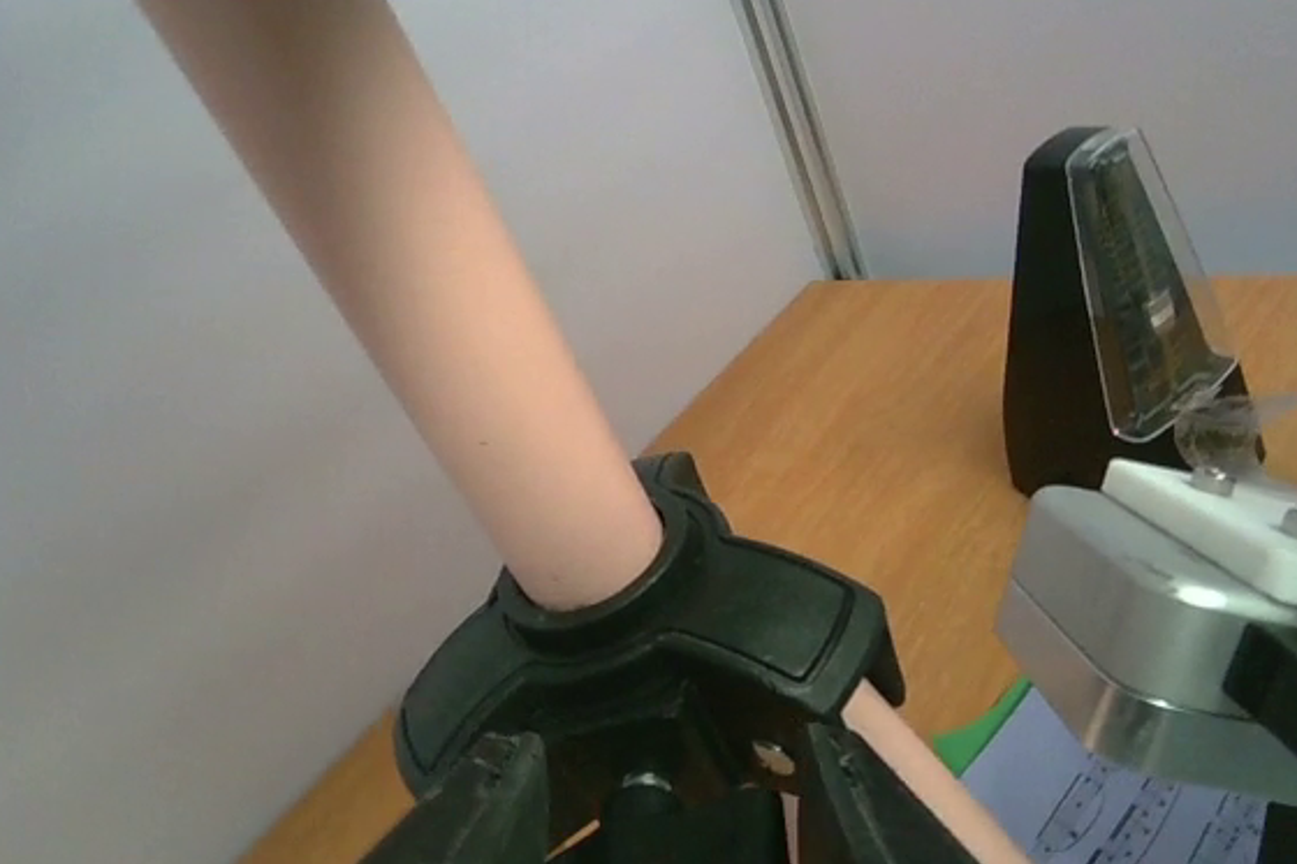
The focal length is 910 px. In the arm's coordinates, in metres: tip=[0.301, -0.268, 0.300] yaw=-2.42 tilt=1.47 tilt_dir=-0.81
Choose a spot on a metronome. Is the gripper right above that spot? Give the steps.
Metronome: at (1119, 348)
Spot straight below the gripper: (680, 791)
Offset right in the picture ~ 0.153 m
Offset up in the picture ~ 0.329 m
Picture right, in the arm's axes = (cos(yaw), sin(yaw)) = (cos(-2.42), sin(-2.42)) = (-0.751, -0.661)
Picture up, in the arm's axes = (-sin(yaw), cos(yaw)) = (0.661, -0.751)
Move = offset right * picture right + offset up * picture up = 0.153 * (-0.751, -0.661) + 0.329 * (0.661, -0.751) = (0.103, -0.348) m
Goal = tip + move = (0.301, -0.268) + (0.103, -0.348) = (0.404, -0.616) m
Length of the move = sqrt(0.103**2 + (-0.348)**2) = 0.363 m
Lined up (within 0.02 m)? 0.363 >= 0.02, so no
